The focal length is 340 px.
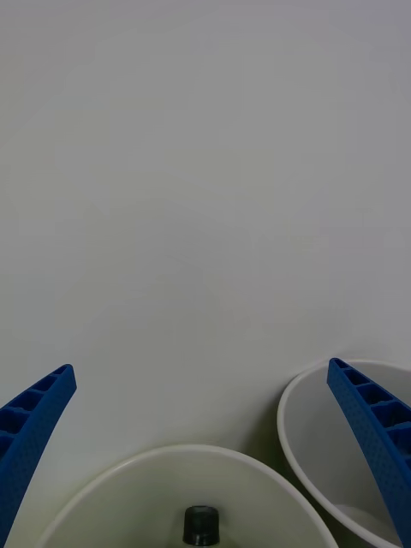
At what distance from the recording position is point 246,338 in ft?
1.04

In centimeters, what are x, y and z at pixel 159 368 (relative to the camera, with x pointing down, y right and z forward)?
(7.6, -3.7, 27.6)

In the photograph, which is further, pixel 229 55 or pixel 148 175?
pixel 229 55

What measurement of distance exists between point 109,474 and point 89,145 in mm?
249

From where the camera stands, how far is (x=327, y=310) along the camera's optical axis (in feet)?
1.19

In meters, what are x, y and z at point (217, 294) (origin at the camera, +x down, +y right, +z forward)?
(0.016, 0.012, 0.284)

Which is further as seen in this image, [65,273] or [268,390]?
[268,390]

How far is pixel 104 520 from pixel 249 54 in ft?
1.28

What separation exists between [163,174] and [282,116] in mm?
127

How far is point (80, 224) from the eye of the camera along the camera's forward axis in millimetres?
214

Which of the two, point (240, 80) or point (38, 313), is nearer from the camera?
point (38, 313)

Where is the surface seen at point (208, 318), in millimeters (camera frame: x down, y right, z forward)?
(37, 4, 287)

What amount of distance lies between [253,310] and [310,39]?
238mm

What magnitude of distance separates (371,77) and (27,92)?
0.30m

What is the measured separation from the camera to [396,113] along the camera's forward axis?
13.34 inches

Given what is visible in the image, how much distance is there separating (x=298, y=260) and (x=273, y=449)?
21.7 cm

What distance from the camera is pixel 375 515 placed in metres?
0.36

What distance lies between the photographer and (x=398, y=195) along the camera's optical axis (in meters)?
0.37

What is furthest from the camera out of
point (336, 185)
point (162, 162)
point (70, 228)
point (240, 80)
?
point (336, 185)

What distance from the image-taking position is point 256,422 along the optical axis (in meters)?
0.35

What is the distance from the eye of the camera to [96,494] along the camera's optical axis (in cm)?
26.2

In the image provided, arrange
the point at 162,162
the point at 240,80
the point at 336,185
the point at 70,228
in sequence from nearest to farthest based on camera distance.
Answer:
the point at 70,228
the point at 162,162
the point at 240,80
the point at 336,185

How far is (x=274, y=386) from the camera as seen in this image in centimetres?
35.5
